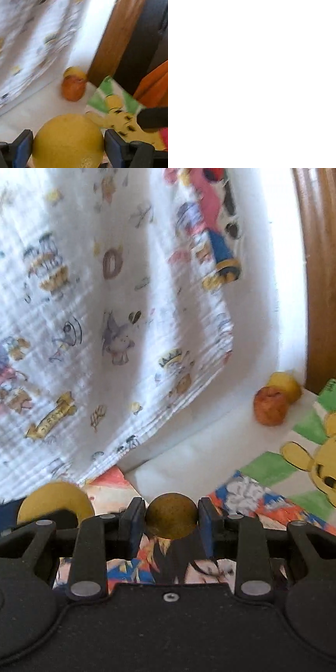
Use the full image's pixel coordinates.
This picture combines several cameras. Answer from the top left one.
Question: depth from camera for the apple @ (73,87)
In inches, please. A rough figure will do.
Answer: 20

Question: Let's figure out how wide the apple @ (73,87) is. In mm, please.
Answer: 61

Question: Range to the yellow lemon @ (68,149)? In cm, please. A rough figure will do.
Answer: 12

